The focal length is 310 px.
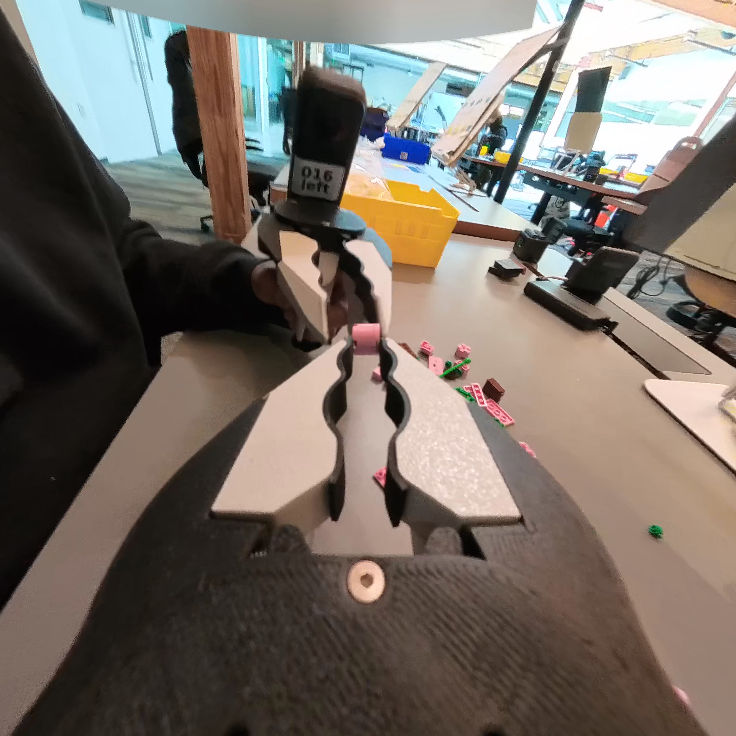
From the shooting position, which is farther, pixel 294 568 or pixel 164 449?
pixel 164 449

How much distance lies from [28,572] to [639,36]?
792.1 cm

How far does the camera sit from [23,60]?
197mm

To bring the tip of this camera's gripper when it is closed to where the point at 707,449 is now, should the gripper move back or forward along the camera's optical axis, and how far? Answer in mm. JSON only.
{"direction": "forward", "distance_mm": 160}

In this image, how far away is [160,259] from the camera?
0.316 m

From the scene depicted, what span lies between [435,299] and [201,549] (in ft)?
1.518

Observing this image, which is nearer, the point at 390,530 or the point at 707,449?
the point at 390,530

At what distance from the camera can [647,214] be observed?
33.1cm

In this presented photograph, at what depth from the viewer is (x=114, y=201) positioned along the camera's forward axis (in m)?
0.290

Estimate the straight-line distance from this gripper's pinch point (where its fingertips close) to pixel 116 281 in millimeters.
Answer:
239

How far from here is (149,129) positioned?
3.852 meters

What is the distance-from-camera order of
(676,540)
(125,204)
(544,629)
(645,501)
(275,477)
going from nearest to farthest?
(544,629) → (275,477) → (676,540) → (645,501) → (125,204)

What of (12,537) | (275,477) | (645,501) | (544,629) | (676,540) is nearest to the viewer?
(544,629)

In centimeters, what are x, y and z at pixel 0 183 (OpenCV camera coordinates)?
(-22.4, -11.3, 18.8)

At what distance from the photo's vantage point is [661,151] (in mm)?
4468

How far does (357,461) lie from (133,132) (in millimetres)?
5171

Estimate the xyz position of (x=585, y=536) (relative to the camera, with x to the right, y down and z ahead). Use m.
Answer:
(0.042, 0.033, 0.060)

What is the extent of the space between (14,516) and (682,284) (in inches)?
101.28

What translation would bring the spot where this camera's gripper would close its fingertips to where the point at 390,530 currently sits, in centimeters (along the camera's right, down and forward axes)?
(1.5, 12.0, 4.8)

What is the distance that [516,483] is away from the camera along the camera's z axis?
0.070 m

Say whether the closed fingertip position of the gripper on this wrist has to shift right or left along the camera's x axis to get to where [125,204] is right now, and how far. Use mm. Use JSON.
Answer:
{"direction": "left", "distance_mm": 243}

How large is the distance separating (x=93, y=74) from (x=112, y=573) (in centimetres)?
489.7

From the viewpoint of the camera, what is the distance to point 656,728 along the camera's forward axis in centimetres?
3.7

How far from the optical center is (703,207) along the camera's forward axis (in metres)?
0.300

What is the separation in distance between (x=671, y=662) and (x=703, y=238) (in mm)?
347

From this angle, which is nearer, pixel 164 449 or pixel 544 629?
pixel 544 629

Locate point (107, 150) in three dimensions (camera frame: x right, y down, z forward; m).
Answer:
(-2.768, -2.309, 3.277)
